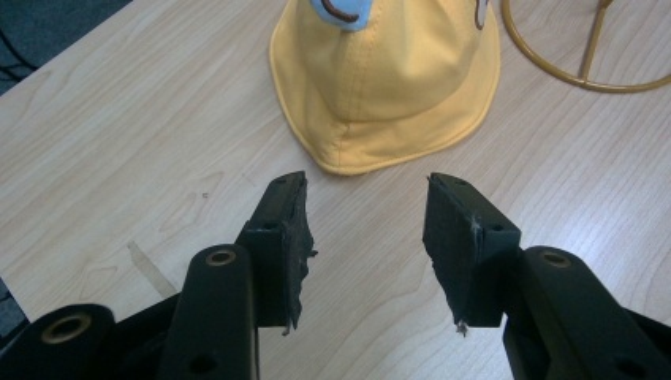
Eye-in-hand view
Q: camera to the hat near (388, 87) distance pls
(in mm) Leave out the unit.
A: 199
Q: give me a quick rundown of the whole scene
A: Two black gripper jaws are open over a light wood-grain tabletop. A yellow hat with a blue patch sits ahead of them at the top of the view, with part of a tan ring-shaped frame to its right. Dark floor and a black cable show at the upper left.
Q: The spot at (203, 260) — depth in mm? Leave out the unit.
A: 72
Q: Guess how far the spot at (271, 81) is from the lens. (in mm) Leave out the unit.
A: 286
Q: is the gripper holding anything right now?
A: No, the jaws are open with nothing between them.
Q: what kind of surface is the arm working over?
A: It's a light wood-grain tabletop with a few scuffs and marks.
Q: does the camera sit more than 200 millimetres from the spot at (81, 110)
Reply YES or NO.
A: YES.
